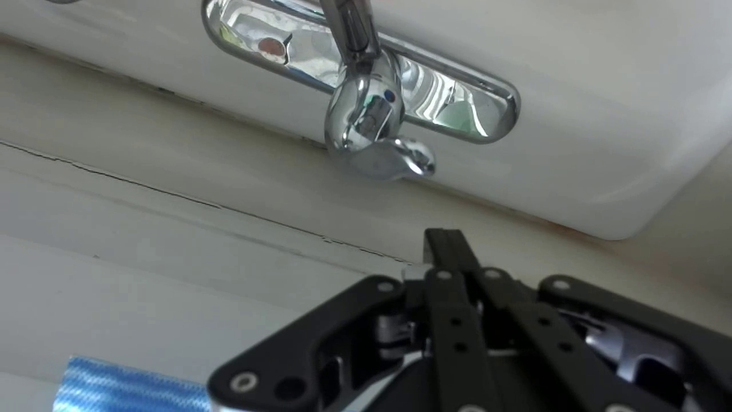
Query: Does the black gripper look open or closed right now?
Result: It looks closed
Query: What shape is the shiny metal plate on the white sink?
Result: A long rectangle with rounded ends
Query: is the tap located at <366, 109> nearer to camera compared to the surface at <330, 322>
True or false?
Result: false
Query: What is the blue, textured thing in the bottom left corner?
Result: It looks like a cloth
